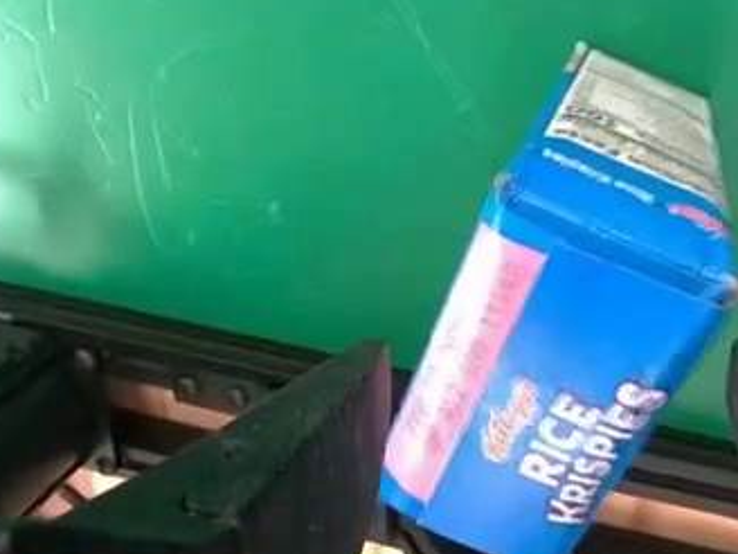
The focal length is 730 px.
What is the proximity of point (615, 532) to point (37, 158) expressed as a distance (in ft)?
0.816

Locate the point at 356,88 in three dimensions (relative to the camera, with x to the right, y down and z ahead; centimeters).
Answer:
(-0.3, -5.9, 22.8)

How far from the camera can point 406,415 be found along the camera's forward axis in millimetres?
121

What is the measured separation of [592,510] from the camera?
0.114 metres

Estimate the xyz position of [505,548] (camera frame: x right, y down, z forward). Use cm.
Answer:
(2.3, 4.5, 12.0)

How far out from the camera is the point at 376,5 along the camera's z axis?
0.215 metres

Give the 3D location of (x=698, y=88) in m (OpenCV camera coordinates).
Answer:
(0.093, -0.053, 0.193)

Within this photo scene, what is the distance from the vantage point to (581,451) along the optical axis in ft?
0.352

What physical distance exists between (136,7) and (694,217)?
0.662 feet

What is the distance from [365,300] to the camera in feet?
0.859

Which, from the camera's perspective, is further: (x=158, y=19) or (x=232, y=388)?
(x=232, y=388)

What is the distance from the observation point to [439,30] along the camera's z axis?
0.212 meters

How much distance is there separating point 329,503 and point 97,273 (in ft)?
0.783

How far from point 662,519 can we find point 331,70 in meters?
0.190

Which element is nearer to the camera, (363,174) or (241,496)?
(241,496)

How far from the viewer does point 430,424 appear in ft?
0.382

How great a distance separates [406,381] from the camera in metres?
0.264

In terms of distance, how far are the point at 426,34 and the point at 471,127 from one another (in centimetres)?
3.0

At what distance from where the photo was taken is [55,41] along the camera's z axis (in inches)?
10.17

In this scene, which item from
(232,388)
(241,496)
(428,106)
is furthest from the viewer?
(232,388)

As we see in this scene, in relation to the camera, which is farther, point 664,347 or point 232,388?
point 232,388

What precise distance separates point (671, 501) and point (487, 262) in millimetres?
183

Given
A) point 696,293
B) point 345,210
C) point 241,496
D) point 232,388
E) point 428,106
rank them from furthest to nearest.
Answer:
point 232,388 > point 345,210 > point 428,106 > point 696,293 > point 241,496
